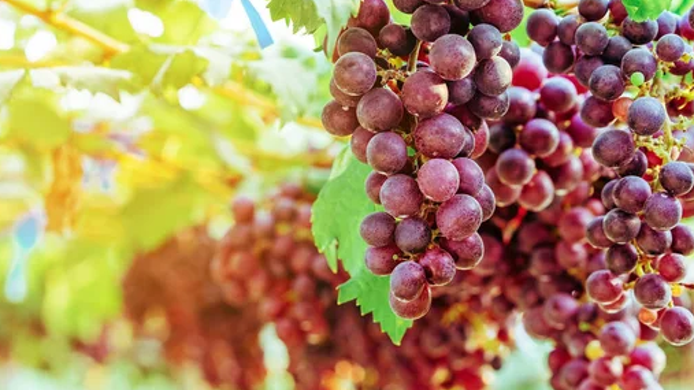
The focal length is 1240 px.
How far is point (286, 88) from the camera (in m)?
0.697
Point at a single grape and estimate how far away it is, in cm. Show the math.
Position in the image: (379, 110)
Edge pixels: (357, 119), (401, 101)
Span in pixels = √((401 - 357)² + (119 - 101)²) = 48 px
Physical span ≈ 1.9 cm
Distance = focal length · physical span / span in pixels = 1240 · 1.9 / 48 = 49.1 cm
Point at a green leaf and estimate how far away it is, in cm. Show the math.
Position in the image: (349, 244)
Edge pixels: (334, 160), (394, 342)
Span in pixels = √((394 - 334)² + (342 - 160)²) = 192 px
Physical span ≈ 9.4 cm
Distance = focal length · physical span / span in pixels = 1240 · 9.4 / 192 = 60.7 cm
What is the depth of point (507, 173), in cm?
59.3
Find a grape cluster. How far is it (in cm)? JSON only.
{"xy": [195, 315], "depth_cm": 118.7}
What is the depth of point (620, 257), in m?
0.544
